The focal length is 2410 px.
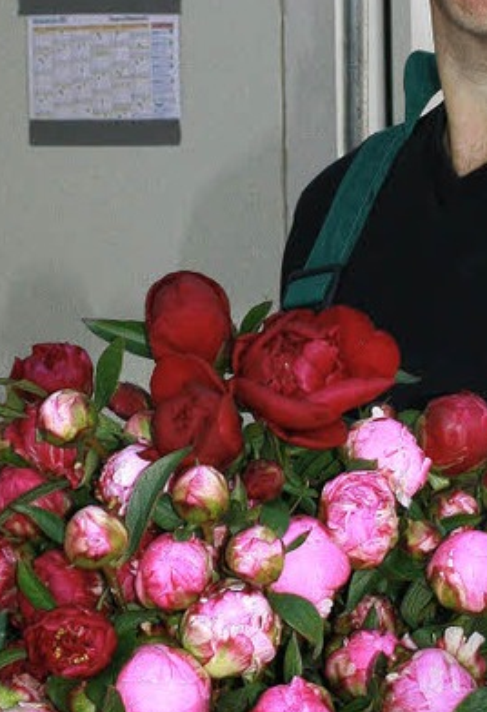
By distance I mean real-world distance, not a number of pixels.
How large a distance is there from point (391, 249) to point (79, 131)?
450 cm

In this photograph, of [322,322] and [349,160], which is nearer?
[322,322]

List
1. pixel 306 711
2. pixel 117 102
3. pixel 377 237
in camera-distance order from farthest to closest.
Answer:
pixel 117 102, pixel 377 237, pixel 306 711

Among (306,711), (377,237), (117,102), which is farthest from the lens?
(117,102)

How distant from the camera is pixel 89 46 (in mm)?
6338

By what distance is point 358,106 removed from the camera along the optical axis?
19.9 ft

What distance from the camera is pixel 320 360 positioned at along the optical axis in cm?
137

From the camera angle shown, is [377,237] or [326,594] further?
[377,237]

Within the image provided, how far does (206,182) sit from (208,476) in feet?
16.3

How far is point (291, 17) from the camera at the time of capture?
20.2ft

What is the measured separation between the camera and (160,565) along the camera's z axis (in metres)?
1.31

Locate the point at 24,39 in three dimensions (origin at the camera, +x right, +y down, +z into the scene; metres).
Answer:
(-0.58, -0.84, 6.36)

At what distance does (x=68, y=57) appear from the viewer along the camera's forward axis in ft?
20.8

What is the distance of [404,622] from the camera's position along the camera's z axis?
1431 millimetres

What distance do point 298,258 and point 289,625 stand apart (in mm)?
870

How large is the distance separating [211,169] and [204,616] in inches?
197

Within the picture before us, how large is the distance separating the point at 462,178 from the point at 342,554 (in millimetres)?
631

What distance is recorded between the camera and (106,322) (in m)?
1.55

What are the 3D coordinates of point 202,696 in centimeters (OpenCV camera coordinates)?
(-2, 18, 129)

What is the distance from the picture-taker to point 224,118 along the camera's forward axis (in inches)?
246

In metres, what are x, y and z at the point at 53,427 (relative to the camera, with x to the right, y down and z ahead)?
(-0.11, 0.04, 1.42)

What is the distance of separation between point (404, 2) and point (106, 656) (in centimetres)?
524

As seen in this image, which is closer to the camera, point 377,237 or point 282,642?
point 282,642
